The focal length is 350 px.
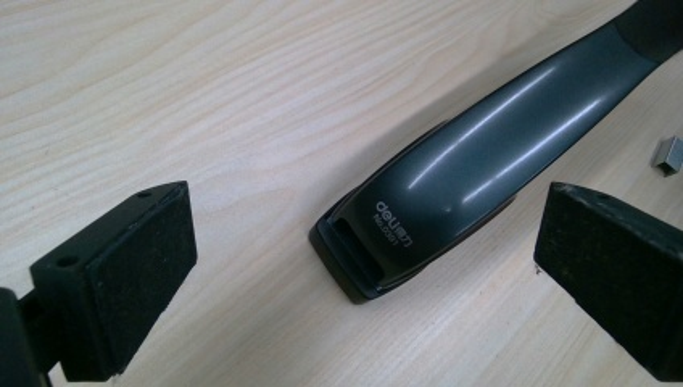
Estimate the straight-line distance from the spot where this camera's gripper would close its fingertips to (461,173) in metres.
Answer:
0.049

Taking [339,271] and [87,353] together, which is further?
[339,271]

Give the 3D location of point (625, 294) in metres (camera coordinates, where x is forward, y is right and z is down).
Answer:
(0.071, 0.058, 0.021)

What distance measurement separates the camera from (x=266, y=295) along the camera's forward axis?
0.534ft

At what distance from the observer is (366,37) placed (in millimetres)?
241

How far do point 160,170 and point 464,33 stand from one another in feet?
0.780

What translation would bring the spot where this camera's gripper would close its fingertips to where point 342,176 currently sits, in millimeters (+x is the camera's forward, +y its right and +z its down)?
(84, -9, -11)

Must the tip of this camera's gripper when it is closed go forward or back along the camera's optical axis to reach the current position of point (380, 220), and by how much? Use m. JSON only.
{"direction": "forward", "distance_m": 0.034}

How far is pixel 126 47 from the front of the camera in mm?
192

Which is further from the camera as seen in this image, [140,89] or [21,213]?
[140,89]

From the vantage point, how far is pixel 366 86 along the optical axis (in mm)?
224

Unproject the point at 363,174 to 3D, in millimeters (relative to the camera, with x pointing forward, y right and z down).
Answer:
(199, 12, -11)

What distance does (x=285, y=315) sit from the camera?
162 mm

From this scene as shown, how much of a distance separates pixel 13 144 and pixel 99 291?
154mm

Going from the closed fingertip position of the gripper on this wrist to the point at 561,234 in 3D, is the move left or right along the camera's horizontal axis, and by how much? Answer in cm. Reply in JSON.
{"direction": "right", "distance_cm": 4.5}

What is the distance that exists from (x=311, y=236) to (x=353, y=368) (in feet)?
0.211

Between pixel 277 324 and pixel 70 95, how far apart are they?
15.4cm

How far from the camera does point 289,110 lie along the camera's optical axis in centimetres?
20.3

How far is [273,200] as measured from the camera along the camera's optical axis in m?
0.181

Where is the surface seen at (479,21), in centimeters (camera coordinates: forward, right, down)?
(28.0, 11.1, -13.9)

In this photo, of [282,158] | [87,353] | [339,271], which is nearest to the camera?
[87,353]

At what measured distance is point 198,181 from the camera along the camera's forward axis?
0.175 meters

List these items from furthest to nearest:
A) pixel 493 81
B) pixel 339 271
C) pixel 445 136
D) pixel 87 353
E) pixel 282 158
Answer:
1. pixel 493 81
2. pixel 282 158
3. pixel 339 271
4. pixel 445 136
5. pixel 87 353

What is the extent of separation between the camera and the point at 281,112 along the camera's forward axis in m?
0.201

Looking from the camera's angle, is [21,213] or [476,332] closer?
[21,213]

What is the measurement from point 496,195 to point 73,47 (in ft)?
0.733

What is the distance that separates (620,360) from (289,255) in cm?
19.5
